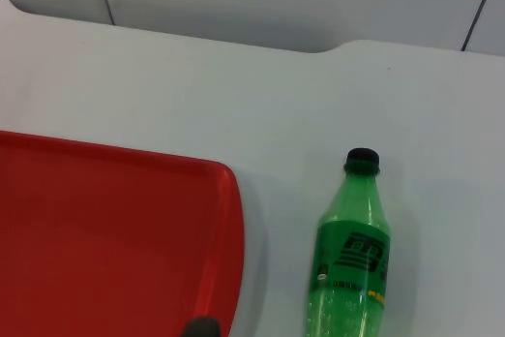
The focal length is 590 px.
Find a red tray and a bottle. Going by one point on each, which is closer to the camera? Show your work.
Red tray: at (80, 251), depth ≈ 53.0 cm
Bottle: at (351, 249), depth ≈ 46.3 cm
Compare the depths: 46.3 < 53.0
Closer to the camera: bottle
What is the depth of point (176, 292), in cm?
50.9
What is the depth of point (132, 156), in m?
0.569
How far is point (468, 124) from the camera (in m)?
0.588
